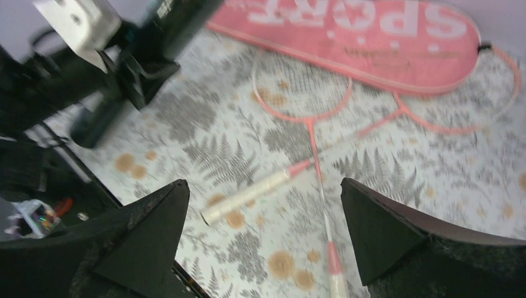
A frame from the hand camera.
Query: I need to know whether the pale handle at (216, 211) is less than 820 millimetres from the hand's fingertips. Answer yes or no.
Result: yes
